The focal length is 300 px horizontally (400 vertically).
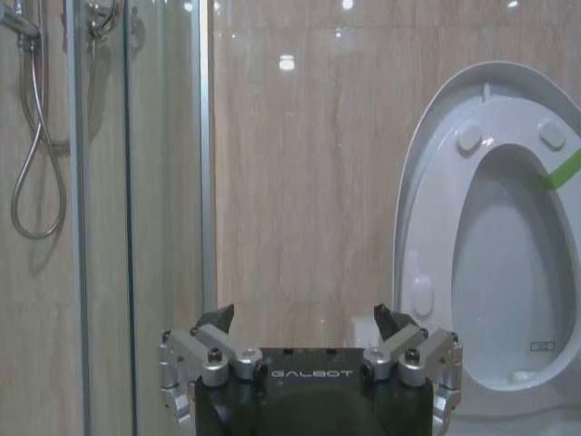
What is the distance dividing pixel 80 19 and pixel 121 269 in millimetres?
277

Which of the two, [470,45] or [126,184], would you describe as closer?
[126,184]

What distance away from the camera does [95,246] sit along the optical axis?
1.396 ft

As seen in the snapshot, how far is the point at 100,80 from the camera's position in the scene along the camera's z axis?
0.437 metres

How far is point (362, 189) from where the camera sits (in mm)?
830

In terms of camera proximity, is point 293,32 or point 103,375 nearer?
point 103,375

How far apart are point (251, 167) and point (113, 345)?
49.3 cm

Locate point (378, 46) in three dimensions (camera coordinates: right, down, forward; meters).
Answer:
(0.249, -0.374, 0.835)

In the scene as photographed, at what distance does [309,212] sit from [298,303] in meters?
0.194

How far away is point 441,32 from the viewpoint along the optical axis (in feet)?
2.713

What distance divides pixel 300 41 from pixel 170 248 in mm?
558

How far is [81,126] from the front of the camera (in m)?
0.408

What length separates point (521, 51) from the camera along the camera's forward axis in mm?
818

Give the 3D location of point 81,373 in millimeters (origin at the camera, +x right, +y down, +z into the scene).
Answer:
(-293, 160, 413)

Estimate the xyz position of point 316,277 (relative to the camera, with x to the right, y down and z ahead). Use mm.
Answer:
(71, 116, 822)

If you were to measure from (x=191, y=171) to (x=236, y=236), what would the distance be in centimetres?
18.1

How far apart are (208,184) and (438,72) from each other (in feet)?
2.273

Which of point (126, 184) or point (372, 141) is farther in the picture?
point (372, 141)

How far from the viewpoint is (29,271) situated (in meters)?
0.854

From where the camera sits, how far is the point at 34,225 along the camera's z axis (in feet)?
2.814

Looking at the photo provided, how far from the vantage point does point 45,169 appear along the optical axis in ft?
2.822
